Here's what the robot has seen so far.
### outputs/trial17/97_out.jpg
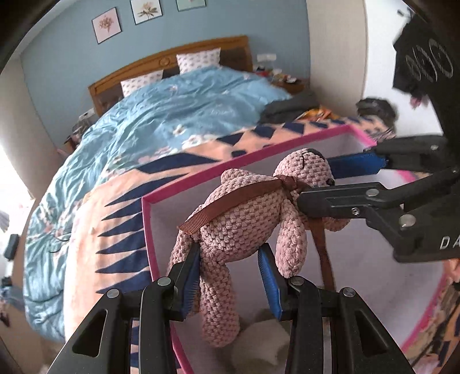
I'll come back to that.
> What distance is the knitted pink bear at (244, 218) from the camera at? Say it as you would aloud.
ninety-seven millimetres
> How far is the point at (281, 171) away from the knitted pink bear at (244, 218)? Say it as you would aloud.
forty millimetres
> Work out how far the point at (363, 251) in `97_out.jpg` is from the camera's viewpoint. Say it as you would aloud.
one hundred eighty-five millimetres
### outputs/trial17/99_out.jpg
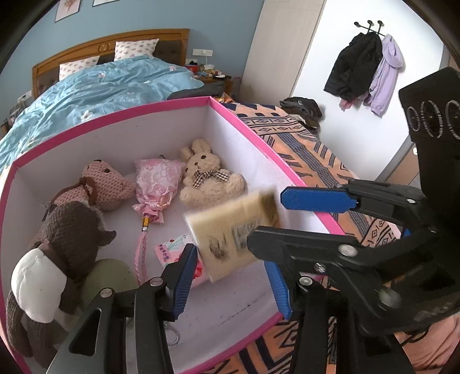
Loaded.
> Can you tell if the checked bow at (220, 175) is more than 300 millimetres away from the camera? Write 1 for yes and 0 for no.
0
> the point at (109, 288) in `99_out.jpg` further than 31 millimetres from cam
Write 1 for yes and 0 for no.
1
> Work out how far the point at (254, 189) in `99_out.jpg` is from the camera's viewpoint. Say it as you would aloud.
two hundred one millimetres
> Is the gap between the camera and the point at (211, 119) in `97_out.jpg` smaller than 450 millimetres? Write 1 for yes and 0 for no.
0
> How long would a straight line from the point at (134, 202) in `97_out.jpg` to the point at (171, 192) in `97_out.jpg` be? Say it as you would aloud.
one hundred eighty-six millimetres
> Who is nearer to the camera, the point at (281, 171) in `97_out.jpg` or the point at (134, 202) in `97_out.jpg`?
the point at (281, 171) in `97_out.jpg`
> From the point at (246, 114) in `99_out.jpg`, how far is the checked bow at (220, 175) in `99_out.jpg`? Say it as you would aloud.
three hundred millimetres
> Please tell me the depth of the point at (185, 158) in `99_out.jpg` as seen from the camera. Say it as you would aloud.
two hundred forty-three millimetres
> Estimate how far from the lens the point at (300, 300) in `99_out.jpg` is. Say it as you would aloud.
sixty-five millimetres
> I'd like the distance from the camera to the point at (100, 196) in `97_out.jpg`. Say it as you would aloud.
three hundred thirty-seven millimetres
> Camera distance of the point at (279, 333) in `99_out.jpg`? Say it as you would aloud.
one hundred fifty-four millimetres
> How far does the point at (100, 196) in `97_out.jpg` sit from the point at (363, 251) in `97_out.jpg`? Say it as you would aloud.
five hundred eighteen millimetres
